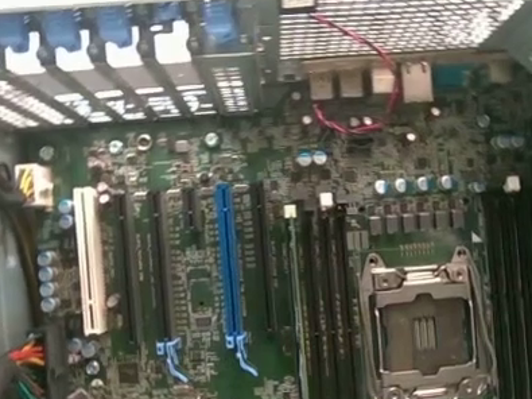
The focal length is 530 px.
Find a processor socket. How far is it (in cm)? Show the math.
Position in the image: (428, 347)
Endpoints: (364, 337), (485, 326)
Size in pixels = sqrt((485 - 364)^2 + (337 - 326)^2) = 121 px
Physical size: about 7.8 cm
Distance = focal length * physical size / size in pixels = 530 * 7.8 / 121 = 34.2 cm
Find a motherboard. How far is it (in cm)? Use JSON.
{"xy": [248, 272], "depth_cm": 33.1}
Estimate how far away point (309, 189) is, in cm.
33.4
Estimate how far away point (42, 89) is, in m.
0.251
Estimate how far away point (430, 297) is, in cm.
33.3
